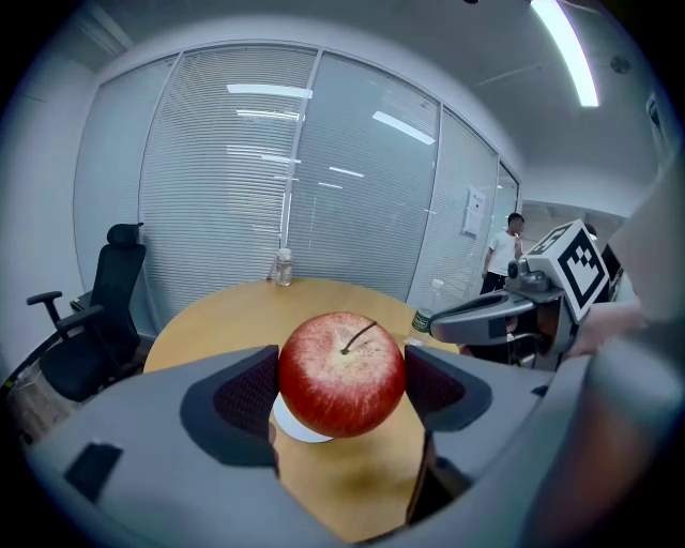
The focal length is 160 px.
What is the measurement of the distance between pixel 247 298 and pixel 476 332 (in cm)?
70.0

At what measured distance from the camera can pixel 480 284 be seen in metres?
1.813

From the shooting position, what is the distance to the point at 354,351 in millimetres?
69

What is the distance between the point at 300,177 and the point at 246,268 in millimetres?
644

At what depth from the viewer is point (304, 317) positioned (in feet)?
1.782

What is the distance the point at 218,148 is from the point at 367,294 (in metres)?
1.206

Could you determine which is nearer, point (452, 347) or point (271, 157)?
point (452, 347)

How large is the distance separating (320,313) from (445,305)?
1660 millimetres

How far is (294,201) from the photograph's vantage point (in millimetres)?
892

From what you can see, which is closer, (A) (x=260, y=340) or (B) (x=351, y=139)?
(A) (x=260, y=340)

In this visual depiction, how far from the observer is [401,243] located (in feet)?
3.937

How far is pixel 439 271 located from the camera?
4.687ft

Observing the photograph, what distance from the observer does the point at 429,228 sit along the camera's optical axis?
48.87 inches

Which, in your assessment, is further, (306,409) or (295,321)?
(295,321)

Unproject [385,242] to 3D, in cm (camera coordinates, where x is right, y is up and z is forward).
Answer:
(31.6, 22.4, 115.4)

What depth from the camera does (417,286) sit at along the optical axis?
4.545ft

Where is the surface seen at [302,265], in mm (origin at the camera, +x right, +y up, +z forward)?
(-261, 44, 1020)

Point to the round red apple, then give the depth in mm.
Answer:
(340, 373), 60 mm
